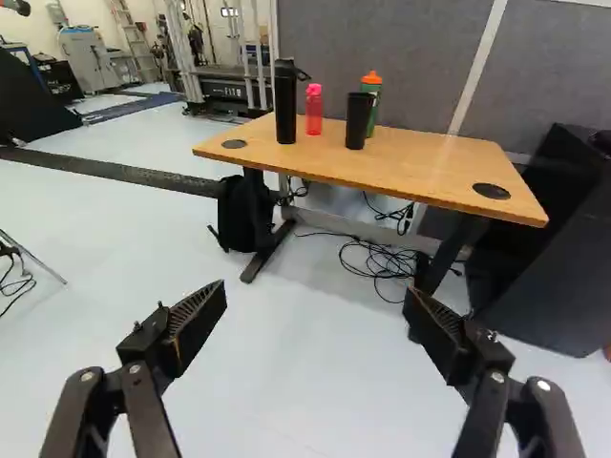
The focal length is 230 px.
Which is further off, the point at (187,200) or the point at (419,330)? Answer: the point at (187,200)
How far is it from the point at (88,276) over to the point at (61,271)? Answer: 0.6 ft
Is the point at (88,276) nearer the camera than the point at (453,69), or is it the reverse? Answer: the point at (453,69)
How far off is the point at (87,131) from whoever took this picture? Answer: 10.0 ft
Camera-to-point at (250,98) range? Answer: 9.6 ft
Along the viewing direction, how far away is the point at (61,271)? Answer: 4.0 ft
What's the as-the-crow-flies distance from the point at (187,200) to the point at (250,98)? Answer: 6.3 ft
